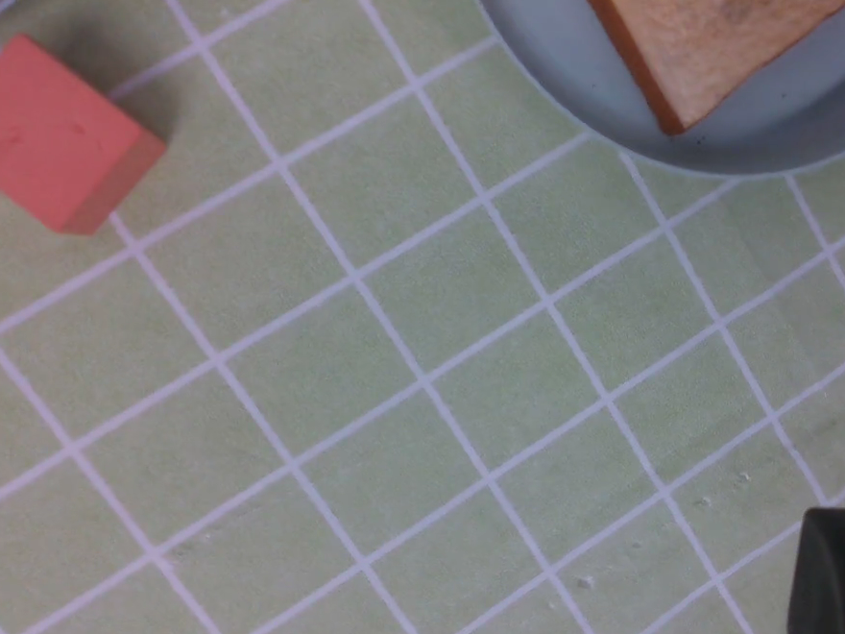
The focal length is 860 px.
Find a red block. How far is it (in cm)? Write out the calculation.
Location: (41, 134)
Endpoints: (5, 195), (91, 85)
Span in the image = sqrt((91 - 5)**2 + (195 - 85)**2) = 140 px
Physical span ~ 3.5 cm
Depth = focal length * physical span / span in the image = 860 * 3.5 / 140 = 21.5 cm
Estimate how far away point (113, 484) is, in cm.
26.1
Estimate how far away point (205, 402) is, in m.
0.27
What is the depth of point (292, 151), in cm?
26.4
